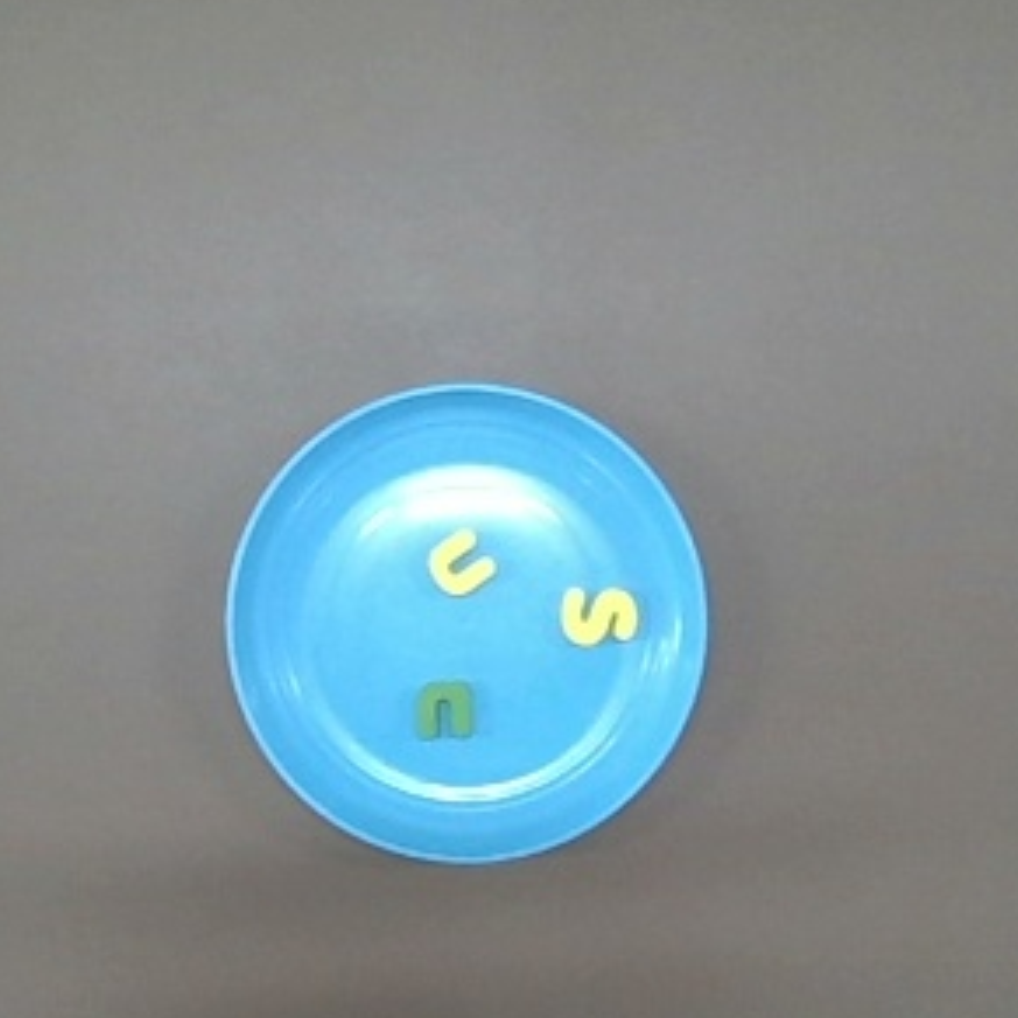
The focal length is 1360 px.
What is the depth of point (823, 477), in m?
0.57
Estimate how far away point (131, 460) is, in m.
0.57
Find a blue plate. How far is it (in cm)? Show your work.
Position in the image: (470, 585)
Edge pixels: (467, 386), (467, 862)
Span in the image = 862 - 386 = 476 px
Actual span ~ 19.6 cm
Depth = focal length * actual span / span in the image = 1360 * 19.6 / 476 = 56.0 cm
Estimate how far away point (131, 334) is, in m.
0.57
